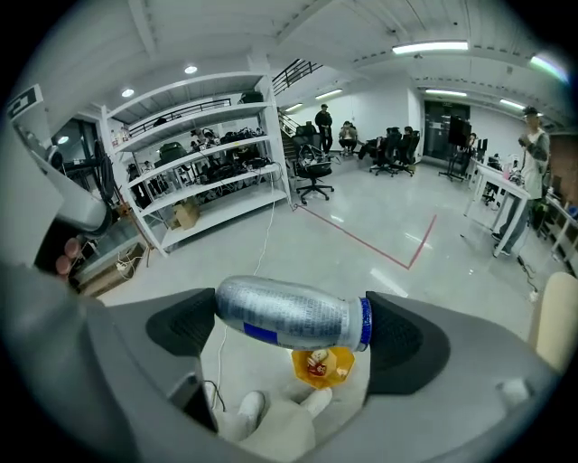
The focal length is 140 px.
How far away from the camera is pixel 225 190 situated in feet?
7.18

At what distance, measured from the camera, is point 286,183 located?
6.694 ft

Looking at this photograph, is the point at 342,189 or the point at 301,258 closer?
the point at 301,258

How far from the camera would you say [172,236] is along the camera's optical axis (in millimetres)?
1560

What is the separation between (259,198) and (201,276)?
1383mm

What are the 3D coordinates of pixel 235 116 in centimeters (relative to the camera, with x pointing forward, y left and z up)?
(146.8, 73.3, 148.7)

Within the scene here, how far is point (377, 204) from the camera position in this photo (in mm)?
1745

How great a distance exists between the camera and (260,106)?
135.8cm

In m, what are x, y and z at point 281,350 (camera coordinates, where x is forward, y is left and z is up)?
(0.597, 0.047, -0.676)

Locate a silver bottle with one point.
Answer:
[290,313]

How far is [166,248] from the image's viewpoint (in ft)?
5.11

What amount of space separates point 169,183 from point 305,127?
93.19 inches

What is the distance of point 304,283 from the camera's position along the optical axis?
95.3 centimetres

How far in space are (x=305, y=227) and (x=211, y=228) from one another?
55.35 inches

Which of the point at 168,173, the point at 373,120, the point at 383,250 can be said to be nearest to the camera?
the point at 383,250

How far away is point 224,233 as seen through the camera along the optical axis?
1.71m

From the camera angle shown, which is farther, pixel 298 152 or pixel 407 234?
pixel 298 152

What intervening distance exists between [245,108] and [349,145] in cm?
407.7
